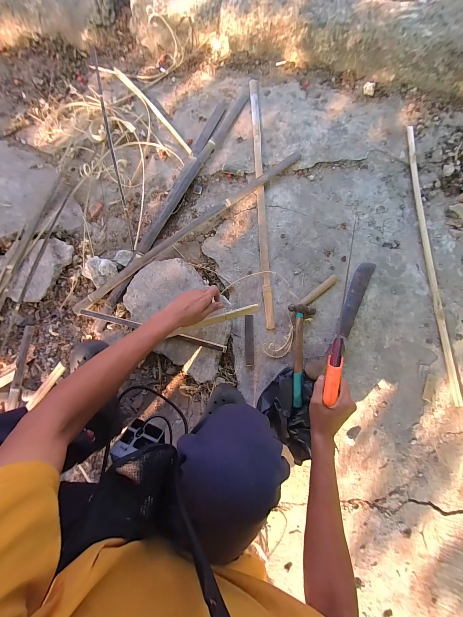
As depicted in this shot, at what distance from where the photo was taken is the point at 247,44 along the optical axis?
0.882 meters

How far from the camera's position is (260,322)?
71.8 cm

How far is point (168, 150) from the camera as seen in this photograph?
0.854 m

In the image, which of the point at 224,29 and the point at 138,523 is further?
the point at 224,29

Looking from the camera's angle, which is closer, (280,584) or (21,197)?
(280,584)

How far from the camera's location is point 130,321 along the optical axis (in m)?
0.674

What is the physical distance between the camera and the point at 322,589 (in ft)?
1.276

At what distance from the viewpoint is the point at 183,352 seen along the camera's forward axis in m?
0.672

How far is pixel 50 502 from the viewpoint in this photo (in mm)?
239

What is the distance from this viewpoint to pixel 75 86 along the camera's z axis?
89.7 centimetres

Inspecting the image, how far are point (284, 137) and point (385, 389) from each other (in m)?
0.884

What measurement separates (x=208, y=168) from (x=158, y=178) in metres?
0.176

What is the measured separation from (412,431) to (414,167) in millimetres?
847

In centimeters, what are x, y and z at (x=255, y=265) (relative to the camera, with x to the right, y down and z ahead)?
(7.7, -13.7, 75.9)

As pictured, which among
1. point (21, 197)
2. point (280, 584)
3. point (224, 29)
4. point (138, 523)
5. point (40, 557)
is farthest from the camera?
point (224, 29)

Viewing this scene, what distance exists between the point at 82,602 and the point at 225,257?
2.298 feet

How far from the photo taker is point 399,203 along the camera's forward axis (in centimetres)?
80.8

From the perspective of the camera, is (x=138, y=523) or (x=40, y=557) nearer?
(x=40, y=557)

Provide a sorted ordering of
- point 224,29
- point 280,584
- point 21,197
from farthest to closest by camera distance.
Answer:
point 224,29, point 21,197, point 280,584

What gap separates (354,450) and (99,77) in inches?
59.93

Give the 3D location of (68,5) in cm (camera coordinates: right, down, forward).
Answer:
(-59.1, -110.1, 87.8)

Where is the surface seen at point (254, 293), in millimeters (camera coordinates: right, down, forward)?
(71, -45, 741)

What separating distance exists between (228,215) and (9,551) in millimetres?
799
